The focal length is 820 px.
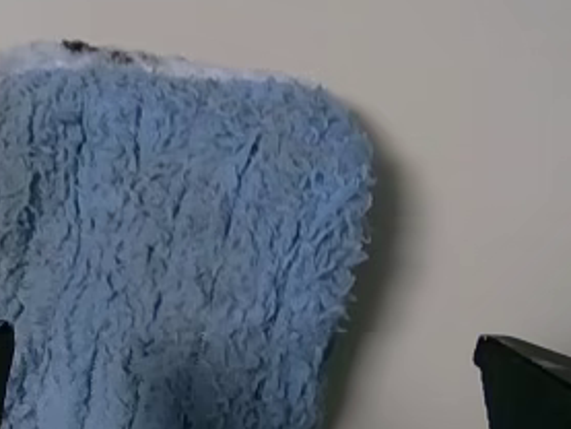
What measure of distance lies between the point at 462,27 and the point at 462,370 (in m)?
0.072

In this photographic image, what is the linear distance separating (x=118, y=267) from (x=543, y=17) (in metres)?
0.099

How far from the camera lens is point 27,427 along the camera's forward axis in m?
0.154

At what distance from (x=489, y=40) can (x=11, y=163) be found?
10.2 centimetres

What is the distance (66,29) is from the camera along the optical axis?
208 mm

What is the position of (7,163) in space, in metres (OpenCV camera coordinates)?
(-0.058, -0.011, 0.166)

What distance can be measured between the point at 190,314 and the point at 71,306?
25 mm

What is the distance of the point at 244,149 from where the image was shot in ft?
0.527

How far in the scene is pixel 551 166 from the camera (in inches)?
6.42

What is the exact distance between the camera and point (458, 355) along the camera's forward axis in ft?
0.505

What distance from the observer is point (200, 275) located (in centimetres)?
15.8

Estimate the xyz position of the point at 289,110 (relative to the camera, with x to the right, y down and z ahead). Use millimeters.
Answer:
(0, -20, 160)

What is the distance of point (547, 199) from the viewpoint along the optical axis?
161mm

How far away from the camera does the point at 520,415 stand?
0.366ft

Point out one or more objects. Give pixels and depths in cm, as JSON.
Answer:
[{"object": "rag", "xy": [137, 403], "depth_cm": 15.3}]
